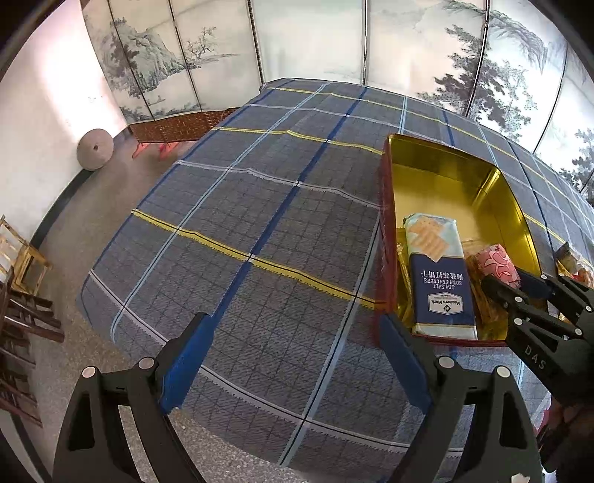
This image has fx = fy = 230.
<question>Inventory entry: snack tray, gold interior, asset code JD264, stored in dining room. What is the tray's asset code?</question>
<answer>The tray's asset code is JD264.</answer>
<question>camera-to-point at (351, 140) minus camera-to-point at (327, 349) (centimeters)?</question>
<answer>14.4</answer>
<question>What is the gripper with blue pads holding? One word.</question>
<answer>Nothing</answer>
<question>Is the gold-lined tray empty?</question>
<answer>No, it has packages in it</answer>
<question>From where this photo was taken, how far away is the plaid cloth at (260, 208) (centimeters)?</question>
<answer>24.5</answer>
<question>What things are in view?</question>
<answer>Table, checked cloth, gold-lined tray, snack packages, folding screen, gripper arms</answer>
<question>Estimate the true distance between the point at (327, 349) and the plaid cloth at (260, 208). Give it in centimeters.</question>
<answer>16.1</answer>
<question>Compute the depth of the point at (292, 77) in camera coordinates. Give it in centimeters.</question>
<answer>85.7</answer>
